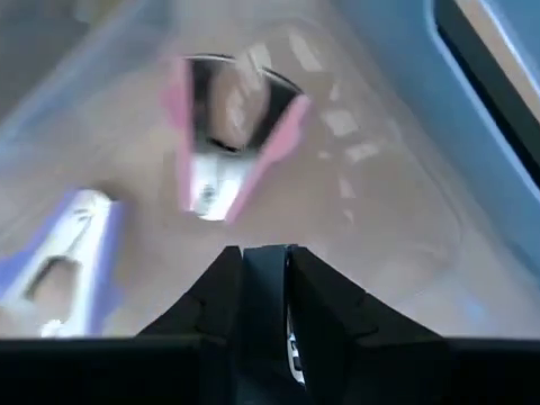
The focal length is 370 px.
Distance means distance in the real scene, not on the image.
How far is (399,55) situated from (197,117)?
0.07 meters

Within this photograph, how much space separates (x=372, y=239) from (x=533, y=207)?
0.05m

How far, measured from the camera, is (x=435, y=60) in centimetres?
12.6

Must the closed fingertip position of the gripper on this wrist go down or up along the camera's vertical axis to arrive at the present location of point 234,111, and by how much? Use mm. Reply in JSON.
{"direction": "up", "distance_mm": 47}

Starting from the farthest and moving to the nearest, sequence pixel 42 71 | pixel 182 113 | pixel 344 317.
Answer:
pixel 42 71
pixel 182 113
pixel 344 317

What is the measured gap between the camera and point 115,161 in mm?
142

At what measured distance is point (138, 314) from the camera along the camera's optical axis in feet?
0.52

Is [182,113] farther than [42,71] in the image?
No

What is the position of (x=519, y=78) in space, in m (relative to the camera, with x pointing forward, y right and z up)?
(0.128, 0.081, 0.041)

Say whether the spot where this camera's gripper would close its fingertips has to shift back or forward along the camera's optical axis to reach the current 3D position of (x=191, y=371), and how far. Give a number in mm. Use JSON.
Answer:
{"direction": "back", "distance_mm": 76}

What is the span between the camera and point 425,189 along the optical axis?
0.464 feet

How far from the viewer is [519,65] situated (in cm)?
12.7

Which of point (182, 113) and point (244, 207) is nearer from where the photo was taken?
point (182, 113)

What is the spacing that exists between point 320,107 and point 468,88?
48mm

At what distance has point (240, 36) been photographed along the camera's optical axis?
13.0 centimetres

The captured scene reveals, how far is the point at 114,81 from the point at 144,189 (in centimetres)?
4.3

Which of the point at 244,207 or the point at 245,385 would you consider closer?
the point at 245,385

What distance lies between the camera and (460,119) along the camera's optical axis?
0.13 metres

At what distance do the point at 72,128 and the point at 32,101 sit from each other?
20 millimetres

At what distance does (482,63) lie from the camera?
126 millimetres

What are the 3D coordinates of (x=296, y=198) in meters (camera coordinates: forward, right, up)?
(0.144, 0.010, 0.002)

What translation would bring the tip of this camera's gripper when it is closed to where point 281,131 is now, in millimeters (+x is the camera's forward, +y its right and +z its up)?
(11, 4, 42)

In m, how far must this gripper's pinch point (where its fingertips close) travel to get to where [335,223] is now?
0.04

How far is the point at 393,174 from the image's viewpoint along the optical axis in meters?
0.14

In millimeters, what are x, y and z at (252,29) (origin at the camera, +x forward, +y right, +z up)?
(130, -6, 62)

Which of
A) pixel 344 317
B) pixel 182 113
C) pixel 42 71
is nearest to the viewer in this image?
pixel 344 317
